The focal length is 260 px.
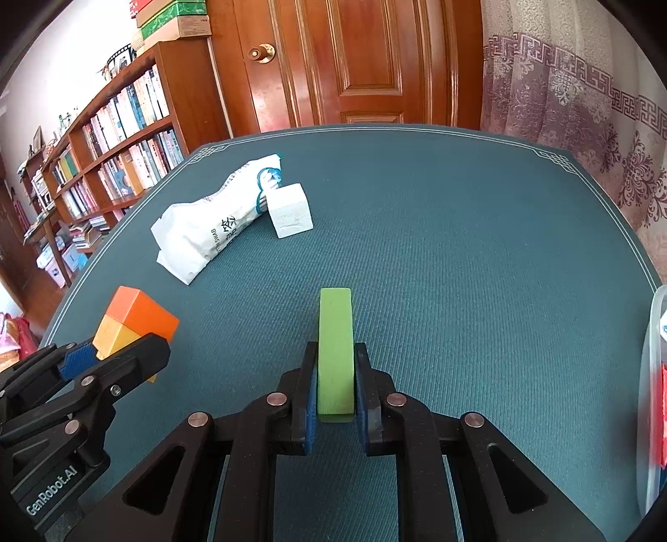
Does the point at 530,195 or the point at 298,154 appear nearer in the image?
the point at 530,195

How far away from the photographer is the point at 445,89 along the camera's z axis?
1.770 feet

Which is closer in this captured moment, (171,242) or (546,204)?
(171,242)

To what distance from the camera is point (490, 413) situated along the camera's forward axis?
0.100m

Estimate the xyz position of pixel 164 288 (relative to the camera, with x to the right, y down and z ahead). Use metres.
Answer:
(-0.149, 0.005, 0.190)

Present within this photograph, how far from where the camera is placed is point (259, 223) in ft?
0.739

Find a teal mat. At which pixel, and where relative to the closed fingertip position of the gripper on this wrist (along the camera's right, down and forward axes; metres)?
[459, 259], offset (0.088, -0.053, 0.039)

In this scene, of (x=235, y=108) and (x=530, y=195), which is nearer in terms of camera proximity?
(x=530, y=195)

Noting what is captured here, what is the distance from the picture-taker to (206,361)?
14.2 cm

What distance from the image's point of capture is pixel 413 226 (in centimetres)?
19.5

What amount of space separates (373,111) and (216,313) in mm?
750

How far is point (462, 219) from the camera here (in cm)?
19.5

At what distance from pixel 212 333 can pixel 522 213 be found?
0.927 ft

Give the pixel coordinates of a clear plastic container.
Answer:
(655, 396)

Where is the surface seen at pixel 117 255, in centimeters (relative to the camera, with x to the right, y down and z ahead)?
(-28.3, -3.5, 24.5)

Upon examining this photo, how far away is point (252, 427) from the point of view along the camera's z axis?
0.064 m

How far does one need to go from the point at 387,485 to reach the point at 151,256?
28.8cm

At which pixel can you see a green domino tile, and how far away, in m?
(334,346), 0.106 m

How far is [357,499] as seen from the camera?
0.085 metres

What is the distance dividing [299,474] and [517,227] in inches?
9.51
